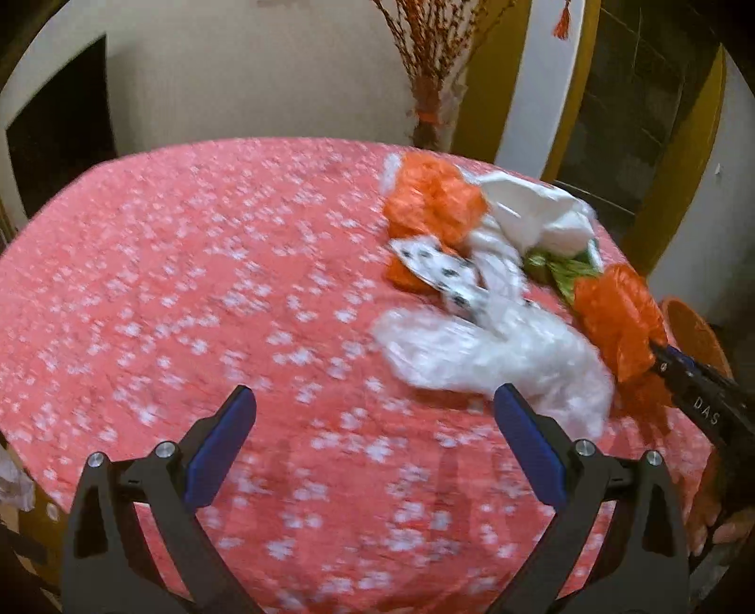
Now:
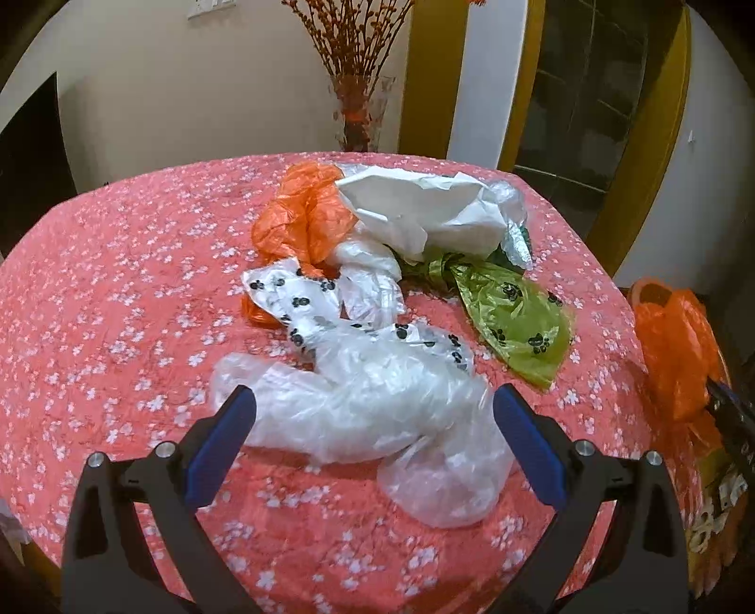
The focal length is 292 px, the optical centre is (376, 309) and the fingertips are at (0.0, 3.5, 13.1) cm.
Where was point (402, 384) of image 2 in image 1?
[555, 337]
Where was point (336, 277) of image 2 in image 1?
[468, 257]
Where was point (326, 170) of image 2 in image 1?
[445, 166]
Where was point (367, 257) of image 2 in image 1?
[500, 244]
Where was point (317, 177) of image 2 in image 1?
[437, 170]
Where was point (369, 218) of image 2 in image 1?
[505, 212]
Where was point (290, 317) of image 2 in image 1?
[445, 284]
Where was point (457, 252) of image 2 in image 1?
[549, 251]
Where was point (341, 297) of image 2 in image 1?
[480, 273]
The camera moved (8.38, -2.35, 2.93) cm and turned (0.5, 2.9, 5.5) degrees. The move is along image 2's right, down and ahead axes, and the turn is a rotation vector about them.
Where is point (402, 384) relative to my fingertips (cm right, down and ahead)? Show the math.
Same point in image 1: (555, 337)
Lens distortion: too large to triangulate
Estimated depth ≈ 12.0 cm
Right of the camera = (x − centre x) × depth / focal length = (402 − 376) × 12.0 / 292 = 1.1 cm
Down from the camera = (y − centre y) × depth / focal length = (384 − 309) × 12.0 / 292 = 3.1 cm
Offset = (right, down, depth) − fingertips = (1.1, 3.1, 12.0) − (0.0, 3.5, 13.1) = (1.1, -0.4, -1.1) cm
Would the fingertips close on that exact spot? yes
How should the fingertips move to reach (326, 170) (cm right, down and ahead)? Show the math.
Same point in image 1: (445, 166)
Lens distortion: too large to triangulate
Estimated depth ≈ 22.9 cm
Right of the camera ≈ -4.3 cm
Down from the camera ≈ -12.0 cm
Offset = (right, down, depth) − fingertips = (-4.3, -12.0, 22.9) − (0.0, 3.5, 13.1) = (-4.3, -15.5, 9.8) cm
Would the fingertips close on that exact spot? no
